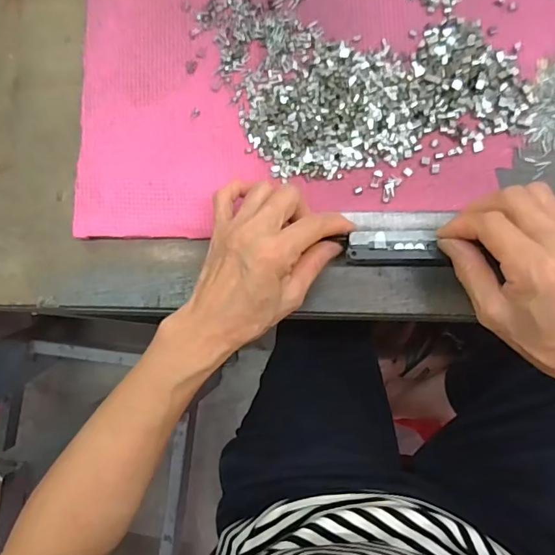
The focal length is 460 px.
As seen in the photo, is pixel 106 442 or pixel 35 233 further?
pixel 35 233

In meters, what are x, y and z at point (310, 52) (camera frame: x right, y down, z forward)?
(0.026, -0.180, 0.388)

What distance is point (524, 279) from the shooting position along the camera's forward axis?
10.79 inches

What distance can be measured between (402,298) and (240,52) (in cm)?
24.1

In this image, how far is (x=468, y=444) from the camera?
548mm

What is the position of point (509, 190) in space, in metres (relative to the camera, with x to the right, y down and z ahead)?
(0.142, -0.052, 0.297)

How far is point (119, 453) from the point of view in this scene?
0.302 meters

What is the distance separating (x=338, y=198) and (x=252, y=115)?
9.8 cm

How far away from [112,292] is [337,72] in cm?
25.5

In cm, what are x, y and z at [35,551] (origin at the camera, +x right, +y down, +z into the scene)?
(-15.7, 17.7, 28.0)

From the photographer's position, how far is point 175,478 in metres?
0.878

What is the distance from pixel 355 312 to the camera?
374 millimetres

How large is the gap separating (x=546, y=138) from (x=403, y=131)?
10.5 cm

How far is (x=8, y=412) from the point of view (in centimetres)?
91.8

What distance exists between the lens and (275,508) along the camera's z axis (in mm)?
432

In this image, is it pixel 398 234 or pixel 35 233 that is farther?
pixel 35 233

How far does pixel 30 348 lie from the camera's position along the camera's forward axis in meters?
0.913

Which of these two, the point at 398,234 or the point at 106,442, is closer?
the point at 106,442

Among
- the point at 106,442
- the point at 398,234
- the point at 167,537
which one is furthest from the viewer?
the point at 167,537

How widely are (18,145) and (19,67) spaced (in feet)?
0.245

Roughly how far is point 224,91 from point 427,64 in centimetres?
16.2

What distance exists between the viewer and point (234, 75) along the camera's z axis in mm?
392

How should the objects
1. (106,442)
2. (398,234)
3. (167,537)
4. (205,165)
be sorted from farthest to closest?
(167,537) → (205,165) → (398,234) → (106,442)
